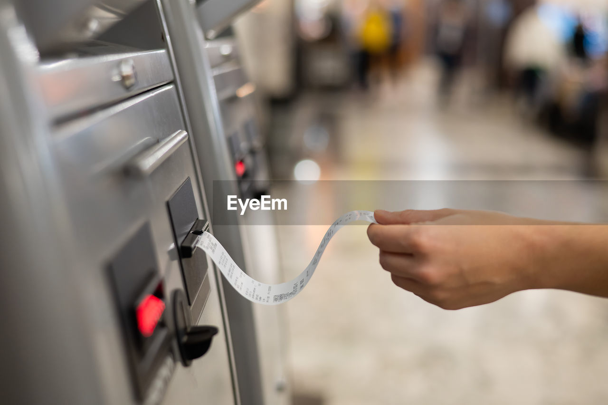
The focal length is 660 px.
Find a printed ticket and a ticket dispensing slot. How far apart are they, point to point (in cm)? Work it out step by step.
Printed ticket: pixel (273, 289), depth ≈ 71.9 cm
Ticket dispensing slot: pixel (188, 248), depth ≈ 66.7 cm
Gap in the image plane ≈ 9.5 cm
Depth gap = 71.9 - 66.7 = 5.2 cm
Total distance = sqrt(gap in the image plane^2 + depth gap^2) = sqrt(9.5^2 + 5.2^2) = 10.8 cm
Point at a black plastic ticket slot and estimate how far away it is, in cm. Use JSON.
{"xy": [141, 307], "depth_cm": 55.4}
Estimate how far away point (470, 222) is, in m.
0.728
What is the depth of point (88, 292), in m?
0.498
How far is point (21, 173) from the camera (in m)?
0.471
